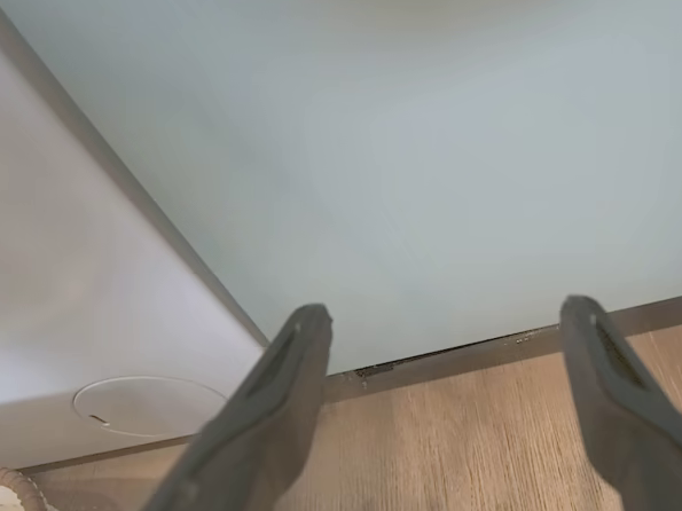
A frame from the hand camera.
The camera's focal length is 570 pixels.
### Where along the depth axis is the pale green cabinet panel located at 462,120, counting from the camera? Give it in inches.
10 inches

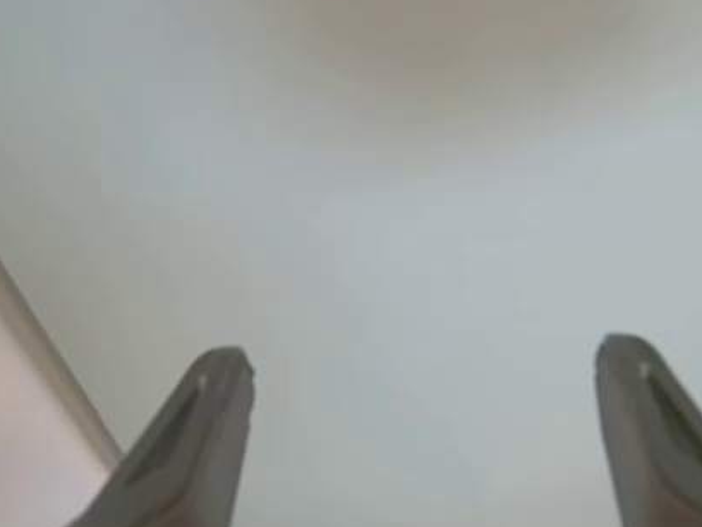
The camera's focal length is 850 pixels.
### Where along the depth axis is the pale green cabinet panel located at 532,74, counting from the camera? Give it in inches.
9 inches

